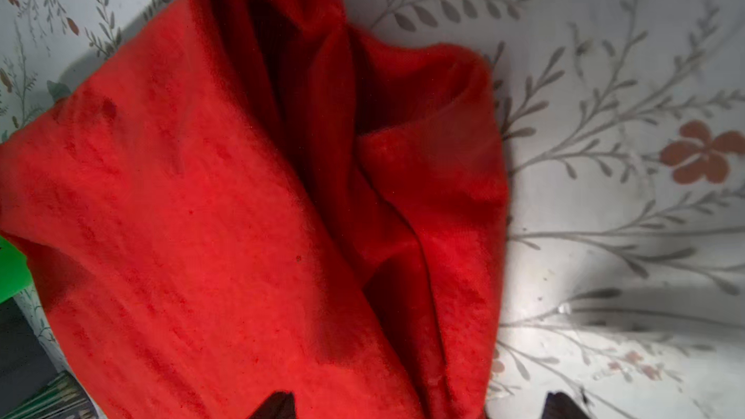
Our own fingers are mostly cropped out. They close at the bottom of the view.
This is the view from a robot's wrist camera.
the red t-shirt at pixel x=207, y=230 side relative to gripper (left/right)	Left.
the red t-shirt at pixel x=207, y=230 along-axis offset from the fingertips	1.9 inches.
